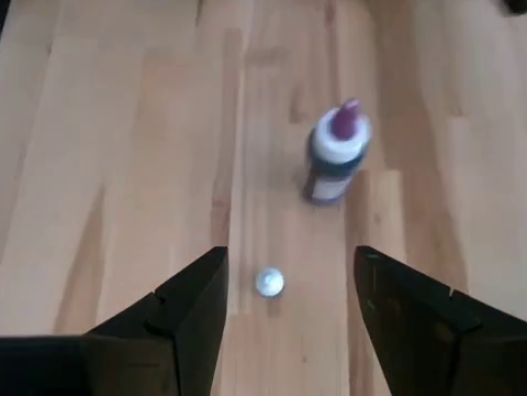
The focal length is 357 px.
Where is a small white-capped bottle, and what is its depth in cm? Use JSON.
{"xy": [269, 282], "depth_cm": 22.6}
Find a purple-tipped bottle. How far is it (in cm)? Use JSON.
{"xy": [334, 153], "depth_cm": 19.0}
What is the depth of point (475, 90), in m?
0.296
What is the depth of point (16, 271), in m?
0.266
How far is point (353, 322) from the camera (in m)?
0.250
